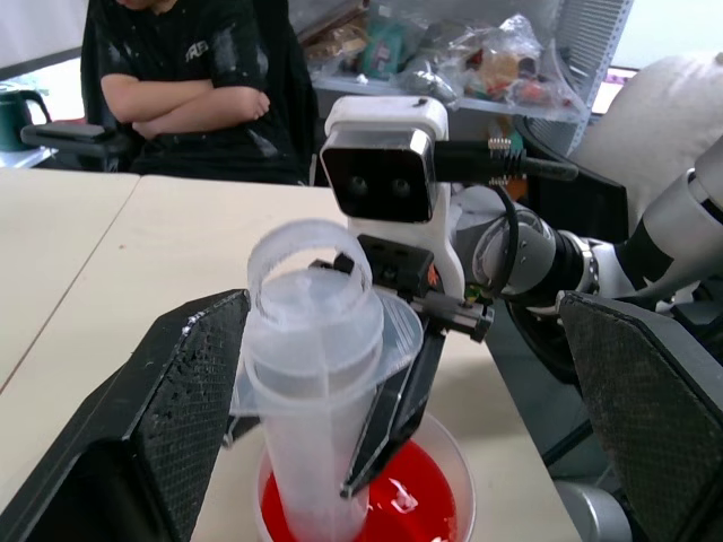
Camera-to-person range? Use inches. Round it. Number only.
40

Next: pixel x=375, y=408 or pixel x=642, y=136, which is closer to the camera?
pixel x=375, y=408

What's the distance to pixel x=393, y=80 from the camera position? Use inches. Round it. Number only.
56

